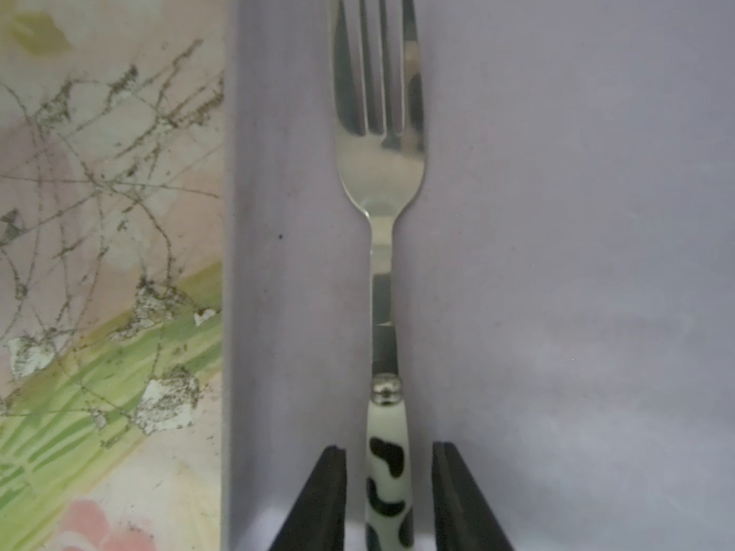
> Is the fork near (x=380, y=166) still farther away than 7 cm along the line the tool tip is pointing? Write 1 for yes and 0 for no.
0
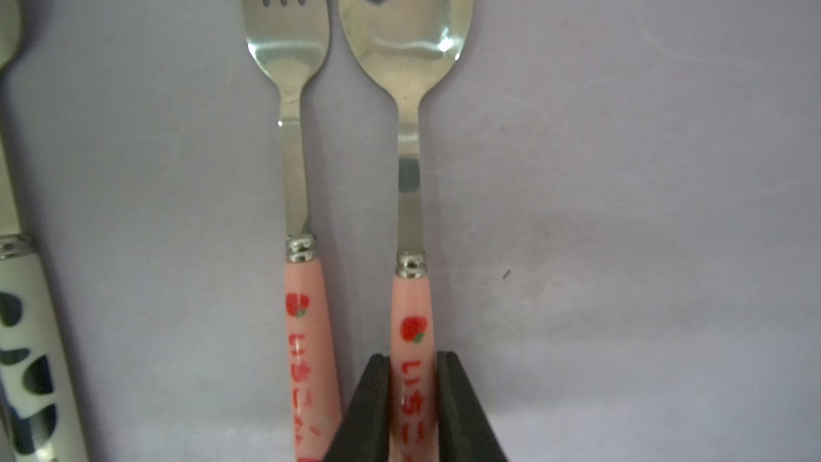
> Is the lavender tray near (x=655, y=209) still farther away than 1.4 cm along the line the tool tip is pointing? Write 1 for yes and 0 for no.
1
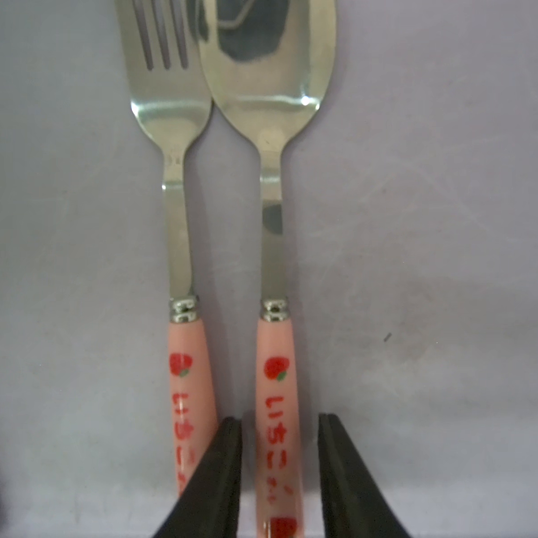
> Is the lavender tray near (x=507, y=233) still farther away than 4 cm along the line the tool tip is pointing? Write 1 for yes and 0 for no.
0
